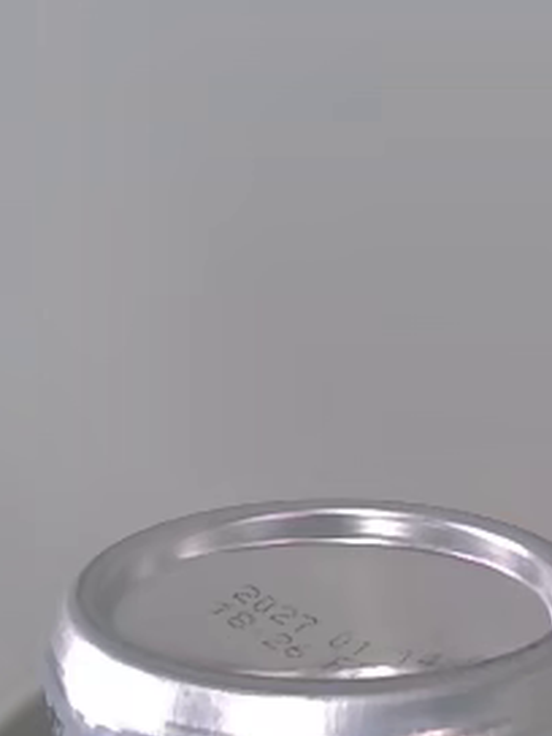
Query: Which one is closer to the lens, the surface at (415, 161) or the surface at (198, 450), in this image? Reply in plain English.
Result: Looks like the surface at (415, 161).
Query: Which one is closer to the lens, the surface at (58, 36) or the surface at (409, 69), in this image? Reply in plain English.
Result: Looks like the surface at (409, 69).
Query: Range to the surface at (269, 177)? (in mm) Reply in plain English.
Result: It's 301 millimeters away.
